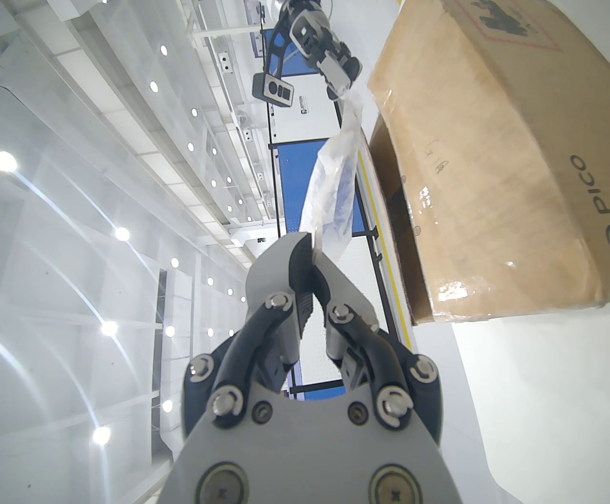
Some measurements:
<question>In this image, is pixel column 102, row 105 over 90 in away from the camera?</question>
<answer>yes</answer>
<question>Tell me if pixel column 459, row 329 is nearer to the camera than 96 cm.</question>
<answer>yes</answer>
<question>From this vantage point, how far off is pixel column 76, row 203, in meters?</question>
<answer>3.792</answer>
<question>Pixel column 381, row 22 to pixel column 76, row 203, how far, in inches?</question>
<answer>207.9</answer>
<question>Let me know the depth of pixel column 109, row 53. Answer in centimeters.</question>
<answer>387.4</answer>
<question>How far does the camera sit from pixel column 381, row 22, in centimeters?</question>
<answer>179.5</answer>
